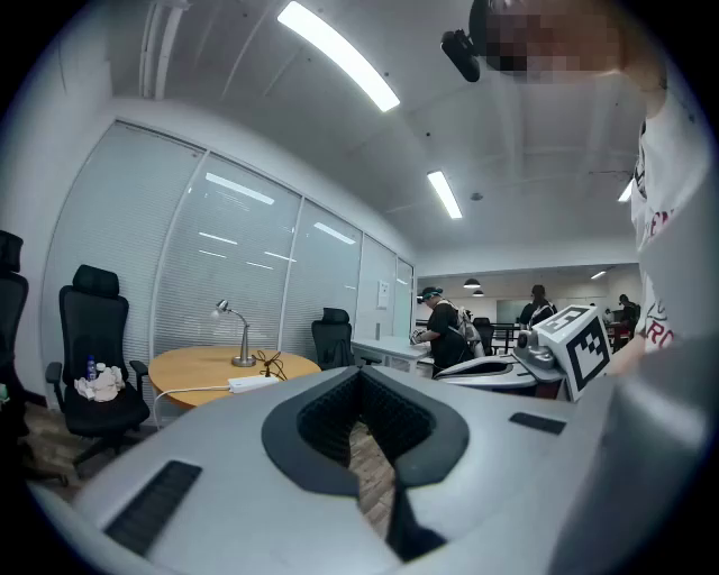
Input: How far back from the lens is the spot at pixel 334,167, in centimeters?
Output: roughly 217.8 centimeters
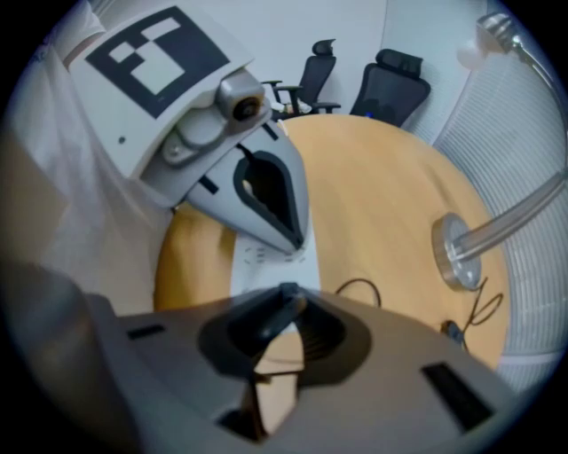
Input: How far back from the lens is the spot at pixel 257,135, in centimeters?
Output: roughly 10.4 centimeters
